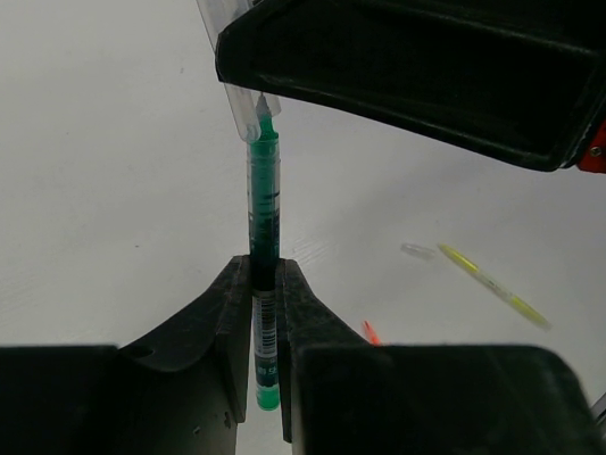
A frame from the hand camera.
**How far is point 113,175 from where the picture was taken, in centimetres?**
39cm

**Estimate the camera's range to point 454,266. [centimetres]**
47cm

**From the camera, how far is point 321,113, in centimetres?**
48cm

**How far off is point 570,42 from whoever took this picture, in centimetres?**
9cm

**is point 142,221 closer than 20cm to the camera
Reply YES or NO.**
NO

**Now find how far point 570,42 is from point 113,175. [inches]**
15in

